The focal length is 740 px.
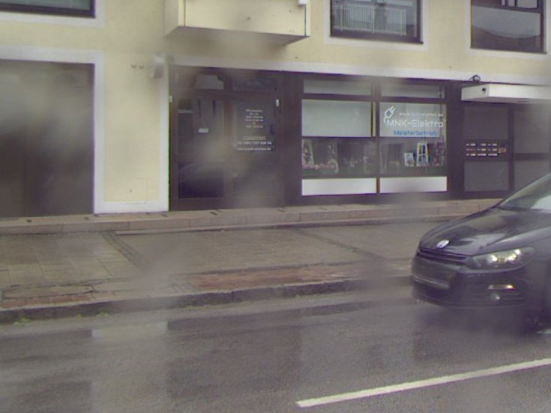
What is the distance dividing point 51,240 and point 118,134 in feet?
9.15

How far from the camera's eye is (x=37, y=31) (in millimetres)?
13445

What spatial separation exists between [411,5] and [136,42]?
613cm

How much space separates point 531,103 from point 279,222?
729 cm

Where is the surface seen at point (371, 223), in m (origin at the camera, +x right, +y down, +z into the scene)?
(1.75, 0.31, 13.36)

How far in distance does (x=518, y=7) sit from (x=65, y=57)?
11207 millimetres

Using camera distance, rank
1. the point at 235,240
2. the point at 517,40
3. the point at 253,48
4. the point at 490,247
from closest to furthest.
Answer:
the point at 490,247, the point at 235,240, the point at 253,48, the point at 517,40

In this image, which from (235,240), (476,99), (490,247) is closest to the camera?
(490,247)

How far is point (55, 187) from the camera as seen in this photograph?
13.8 m

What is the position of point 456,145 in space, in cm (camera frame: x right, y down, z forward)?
(410, -131, 1629)

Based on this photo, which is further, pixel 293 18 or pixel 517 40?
pixel 517 40

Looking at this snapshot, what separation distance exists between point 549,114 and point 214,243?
10.0 meters

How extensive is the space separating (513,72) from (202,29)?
7487mm

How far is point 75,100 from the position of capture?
13773mm

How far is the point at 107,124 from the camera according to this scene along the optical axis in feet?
45.7

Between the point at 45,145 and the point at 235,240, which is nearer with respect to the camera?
the point at 235,240

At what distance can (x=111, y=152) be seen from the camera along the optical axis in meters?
14.0

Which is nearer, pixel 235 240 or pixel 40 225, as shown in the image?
pixel 235 240

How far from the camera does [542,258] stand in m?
6.49

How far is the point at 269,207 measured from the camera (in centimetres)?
1363

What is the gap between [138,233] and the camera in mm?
12349

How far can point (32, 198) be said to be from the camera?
1368cm

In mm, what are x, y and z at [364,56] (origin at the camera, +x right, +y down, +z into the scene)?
(1897, -3049, 15440)
